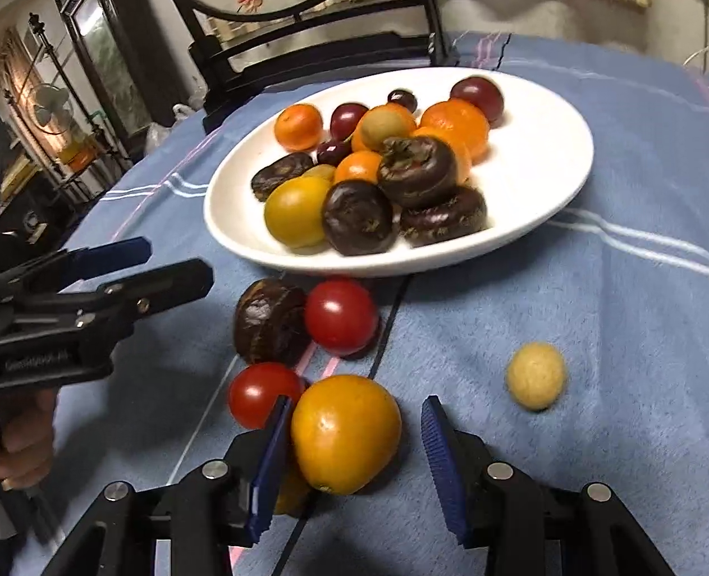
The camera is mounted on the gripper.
[request] Depth reading at point (407,336)? Measure in m. Answer in a sentence.
[reply] The camera's distance to point (407,336) comes out to 0.145 metres.
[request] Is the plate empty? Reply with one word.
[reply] No
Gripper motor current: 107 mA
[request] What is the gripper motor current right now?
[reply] The gripper motor current is 107 mA.
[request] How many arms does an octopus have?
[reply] An octopus has eight arms.
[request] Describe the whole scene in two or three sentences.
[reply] A table covered with a blue cloth with white, pink and black lines holds a white plate of orange, dark brown and deep red round fruits. More fruits lie on the cloth in front of the plate, where a black gripper reaches in from the bottom edge and another black gripper, with a hand near it, comes in from the left. A black chair stands behind the table, and a fan can be seen in the background at the left.
[request] Can you tell if the white plate located at (554,160) is more than 0.3 metres away from the camera? True or false?
[reply] false
[request] How far is the orange persimmon located at (345,432) to the white plate located at (554,160)? Measure in m. Answer in a sentence.
[reply] The straight-line distance between the orange persimmon located at (345,432) and the white plate located at (554,160) is 0.189 metres.
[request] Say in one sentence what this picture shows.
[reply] Black gripper jaws are around a round orange-yellow fruit on a blue cloth, with a white plate of mixed fruit behind it.
[request] How far does point (355,522) lie from the point of view of this shot? Measure in m. Answer in a sentence.
[reply] Along the camera's viewing axis, point (355,522) is 0.102 metres out.
